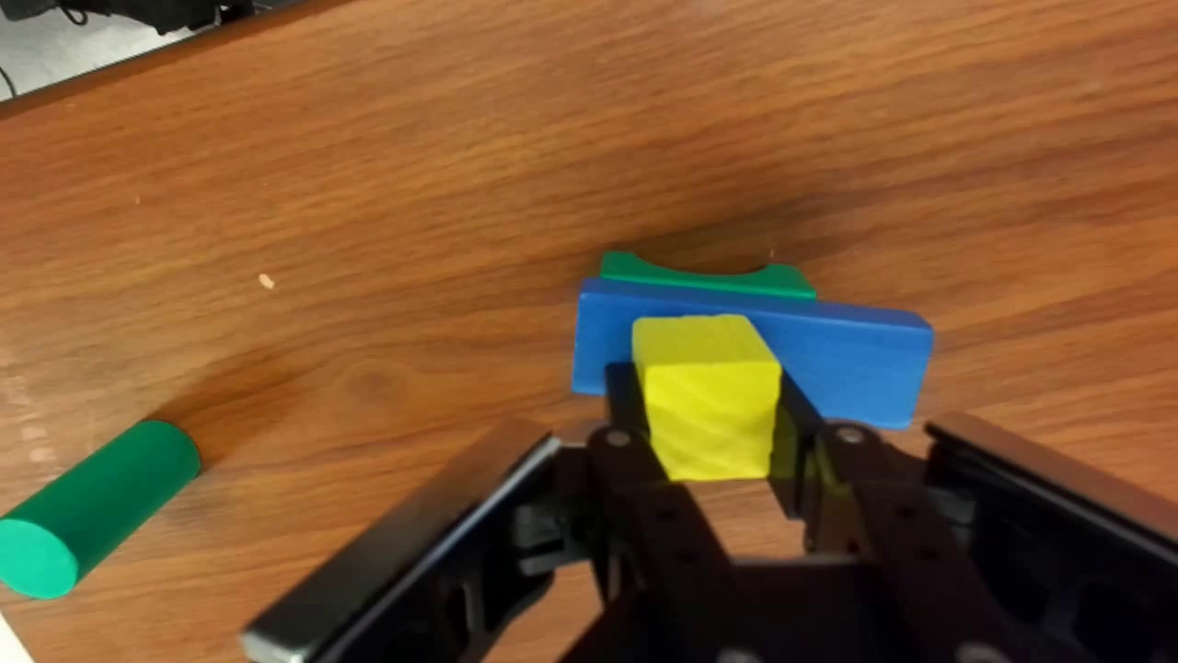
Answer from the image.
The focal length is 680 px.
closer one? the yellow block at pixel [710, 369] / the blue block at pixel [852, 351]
The yellow block
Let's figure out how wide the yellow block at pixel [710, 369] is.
About 2.9 cm
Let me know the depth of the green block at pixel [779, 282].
About 18.7 cm
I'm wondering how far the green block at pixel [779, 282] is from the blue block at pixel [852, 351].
About 3.0 cm
